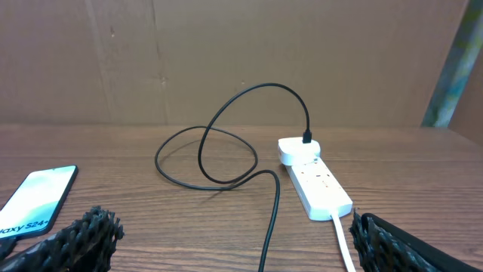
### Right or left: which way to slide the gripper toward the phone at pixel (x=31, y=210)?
Left.

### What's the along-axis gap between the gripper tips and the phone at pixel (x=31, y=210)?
193 mm.

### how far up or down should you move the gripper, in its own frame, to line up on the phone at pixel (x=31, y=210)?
Down 167 mm.

